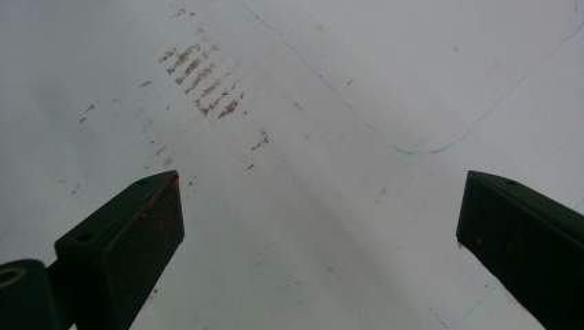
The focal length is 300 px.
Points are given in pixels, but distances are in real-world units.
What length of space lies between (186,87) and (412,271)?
241 millimetres

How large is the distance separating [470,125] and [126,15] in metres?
0.332

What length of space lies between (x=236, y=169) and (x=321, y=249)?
0.308ft

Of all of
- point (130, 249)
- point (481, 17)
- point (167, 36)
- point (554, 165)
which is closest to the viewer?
point (130, 249)

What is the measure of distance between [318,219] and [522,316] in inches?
6.03

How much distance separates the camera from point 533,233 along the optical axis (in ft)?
0.219

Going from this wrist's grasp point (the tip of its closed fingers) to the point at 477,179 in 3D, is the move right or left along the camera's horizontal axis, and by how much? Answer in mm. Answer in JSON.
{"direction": "right", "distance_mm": 43}

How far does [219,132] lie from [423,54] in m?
0.185

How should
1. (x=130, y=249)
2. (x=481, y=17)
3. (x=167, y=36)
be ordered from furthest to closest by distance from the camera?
(x=167, y=36)
(x=481, y=17)
(x=130, y=249)

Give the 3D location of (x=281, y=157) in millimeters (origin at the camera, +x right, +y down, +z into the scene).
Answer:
(-8, -6, 246)

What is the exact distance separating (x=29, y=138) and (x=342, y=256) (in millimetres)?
305

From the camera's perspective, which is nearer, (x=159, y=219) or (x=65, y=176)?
(x=159, y=219)

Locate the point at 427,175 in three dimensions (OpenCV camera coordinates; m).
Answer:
(0.105, 0.008, 0.230)

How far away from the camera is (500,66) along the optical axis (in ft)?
0.790

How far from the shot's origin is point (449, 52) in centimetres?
24.8

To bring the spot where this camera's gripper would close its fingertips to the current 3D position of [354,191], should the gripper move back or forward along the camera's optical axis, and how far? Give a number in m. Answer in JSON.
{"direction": "forward", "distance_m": 0.122}

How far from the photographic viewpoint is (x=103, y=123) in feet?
0.897

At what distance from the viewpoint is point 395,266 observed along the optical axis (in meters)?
0.220

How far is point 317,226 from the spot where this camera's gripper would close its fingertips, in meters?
0.127

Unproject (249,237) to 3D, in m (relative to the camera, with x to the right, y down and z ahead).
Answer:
(-0.033, 0.057, 0.237)

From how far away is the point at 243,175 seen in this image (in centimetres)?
24.7

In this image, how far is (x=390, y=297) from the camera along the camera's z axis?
21.6 cm

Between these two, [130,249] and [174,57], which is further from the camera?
[174,57]

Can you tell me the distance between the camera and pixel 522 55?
0.241 m

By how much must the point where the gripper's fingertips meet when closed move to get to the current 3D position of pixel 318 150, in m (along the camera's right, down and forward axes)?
(0.013, -0.018, 0.131)

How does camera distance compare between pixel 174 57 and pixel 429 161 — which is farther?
pixel 174 57

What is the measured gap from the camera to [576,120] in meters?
0.225
